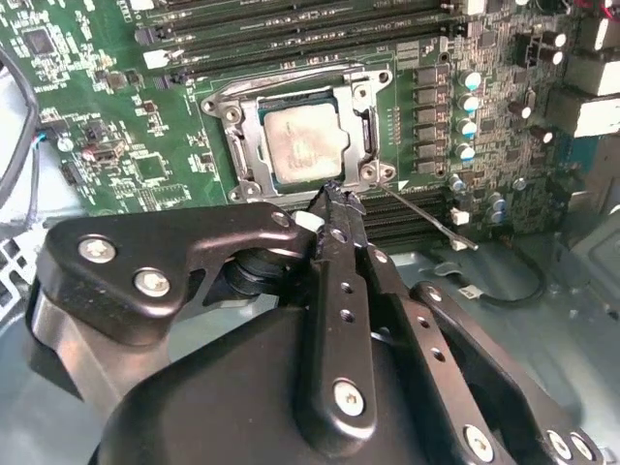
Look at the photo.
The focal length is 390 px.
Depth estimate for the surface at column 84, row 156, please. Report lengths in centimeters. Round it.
Approximately 21 cm.
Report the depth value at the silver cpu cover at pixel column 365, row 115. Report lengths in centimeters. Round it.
I'd estimate 21 cm.
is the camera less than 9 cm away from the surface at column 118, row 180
No
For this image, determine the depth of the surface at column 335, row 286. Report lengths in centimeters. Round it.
Estimated at 9 cm.
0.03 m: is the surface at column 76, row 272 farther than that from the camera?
Yes
